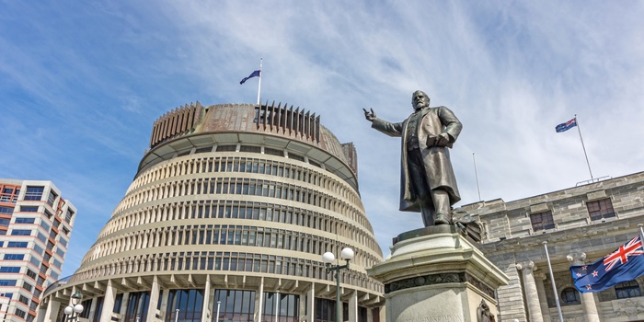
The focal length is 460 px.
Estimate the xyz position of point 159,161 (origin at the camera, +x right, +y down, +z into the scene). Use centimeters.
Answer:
(-2786, 8, 7825)

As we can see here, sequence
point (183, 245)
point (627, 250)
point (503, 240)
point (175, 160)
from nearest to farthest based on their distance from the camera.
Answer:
1. point (627, 250)
2. point (503, 240)
3. point (183, 245)
4. point (175, 160)

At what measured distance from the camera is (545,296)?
1553 inches

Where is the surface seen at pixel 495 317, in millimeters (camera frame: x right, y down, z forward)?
(3040, 2750, 7996)

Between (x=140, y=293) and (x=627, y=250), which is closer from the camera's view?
(x=627, y=250)

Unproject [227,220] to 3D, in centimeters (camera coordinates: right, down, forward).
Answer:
(-1322, 832, 6394)

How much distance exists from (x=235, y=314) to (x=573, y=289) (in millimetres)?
41293

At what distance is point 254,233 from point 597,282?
1944 inches

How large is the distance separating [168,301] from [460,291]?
62372 millimetres

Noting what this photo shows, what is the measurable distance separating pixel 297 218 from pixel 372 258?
1586cm

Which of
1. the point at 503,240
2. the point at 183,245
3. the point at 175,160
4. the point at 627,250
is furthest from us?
the point at 175,160

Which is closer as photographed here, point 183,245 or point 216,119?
point 183,245

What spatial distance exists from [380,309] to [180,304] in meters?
31.2

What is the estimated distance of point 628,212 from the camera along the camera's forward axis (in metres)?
37.7

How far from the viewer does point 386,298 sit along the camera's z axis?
26.9 feet

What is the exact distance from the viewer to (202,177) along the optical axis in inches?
2697

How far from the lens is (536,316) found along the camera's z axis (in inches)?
1448

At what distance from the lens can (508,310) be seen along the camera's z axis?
37.8 metres

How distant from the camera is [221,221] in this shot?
63812mm

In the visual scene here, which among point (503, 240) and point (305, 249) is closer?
point (503, 240)

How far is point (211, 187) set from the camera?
67562mm

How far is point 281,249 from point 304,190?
1117cm

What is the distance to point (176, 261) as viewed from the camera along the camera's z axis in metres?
60.4
